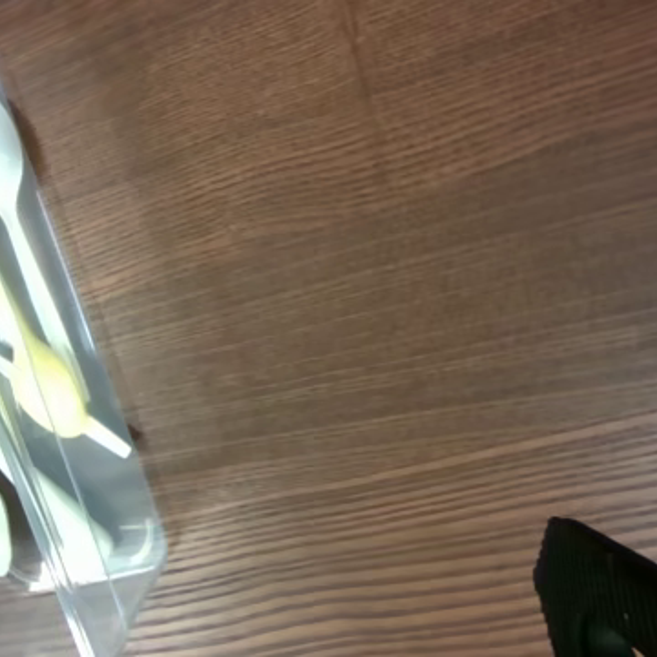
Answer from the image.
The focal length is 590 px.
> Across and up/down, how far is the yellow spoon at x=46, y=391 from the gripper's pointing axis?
4.0 in to the left, 3.2 in down
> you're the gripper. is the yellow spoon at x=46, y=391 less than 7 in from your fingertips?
no
